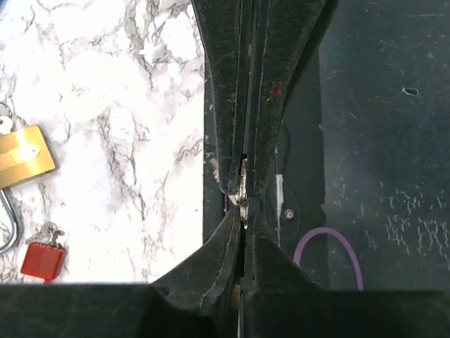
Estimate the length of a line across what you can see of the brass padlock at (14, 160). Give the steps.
Actual span ≈ 5.0 cm
Edges: (4, 135), (22, 181)
Span in the image = sqrt((22 - 4)^2 + (181 - 135)^2) = 49 px
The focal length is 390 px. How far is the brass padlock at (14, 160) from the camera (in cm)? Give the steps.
Distance from the camera = focal length * actual span / span in the image = 390 * 5.0 / 49 = 39.8 cm
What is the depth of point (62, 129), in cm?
41.6
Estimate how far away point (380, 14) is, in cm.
53.1
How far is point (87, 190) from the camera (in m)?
0.417
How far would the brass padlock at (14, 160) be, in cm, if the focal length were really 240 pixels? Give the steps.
Distance from the camera = focal length * actual span / span in the image = 240 * 5.0 / 49 = 24.5 cm
